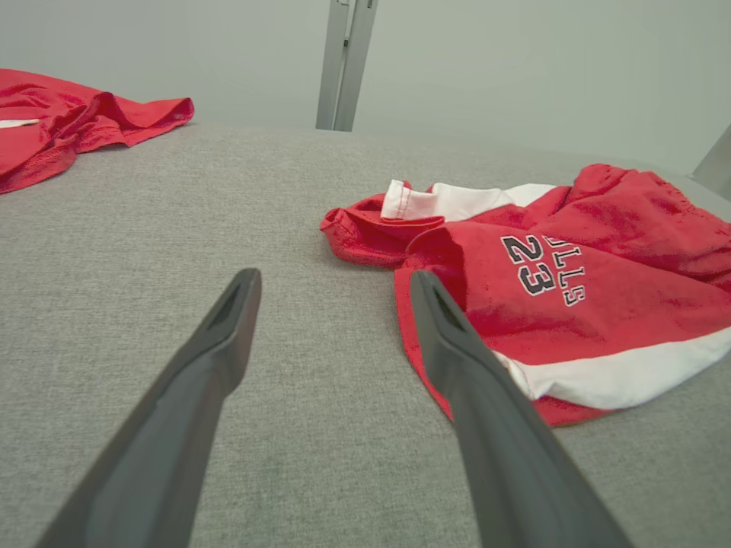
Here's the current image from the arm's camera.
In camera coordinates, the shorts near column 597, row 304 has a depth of 0.246 meters.
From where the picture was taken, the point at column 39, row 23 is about 0.490 meters away.
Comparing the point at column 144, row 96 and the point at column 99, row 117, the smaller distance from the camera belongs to the point at column 99, row 117.
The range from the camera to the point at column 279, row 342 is 0.192 meters.
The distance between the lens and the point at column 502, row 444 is 0.063 meters.
